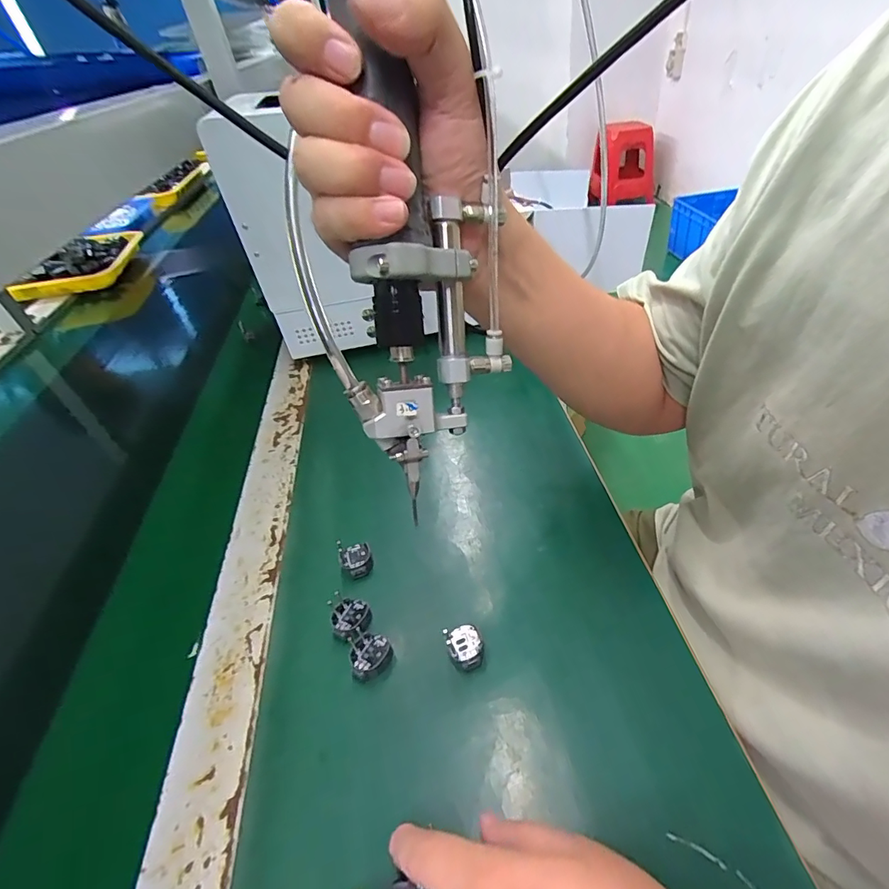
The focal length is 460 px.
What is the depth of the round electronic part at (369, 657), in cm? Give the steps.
Edges: (366, 632), (366, 682)
Real size ≈ 3.6 cm
Size in pixels = 682 - 632 = 50 px
Distance from the camera = focal length * real size / size in pixels = 460 * 3.6 / 50 = 33.1 cm
